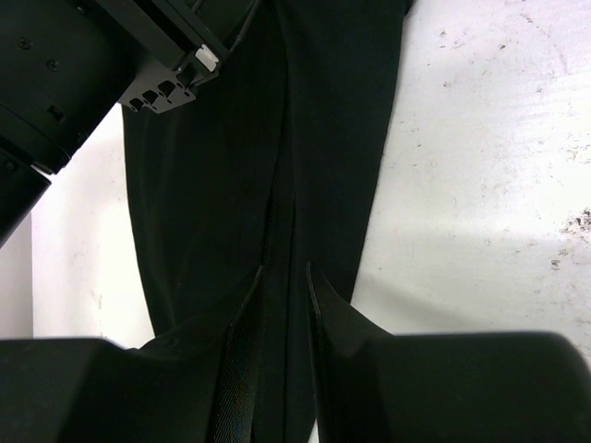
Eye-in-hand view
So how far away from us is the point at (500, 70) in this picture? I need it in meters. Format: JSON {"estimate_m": 0.146}
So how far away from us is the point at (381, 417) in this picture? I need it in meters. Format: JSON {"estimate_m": 0.037}
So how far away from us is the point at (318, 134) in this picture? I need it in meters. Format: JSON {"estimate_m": 0.198}
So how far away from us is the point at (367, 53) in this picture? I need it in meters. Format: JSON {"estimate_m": 0.180}
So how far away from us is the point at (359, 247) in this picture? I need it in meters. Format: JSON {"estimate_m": 0.190}
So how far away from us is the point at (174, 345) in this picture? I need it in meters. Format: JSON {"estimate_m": 0.071}
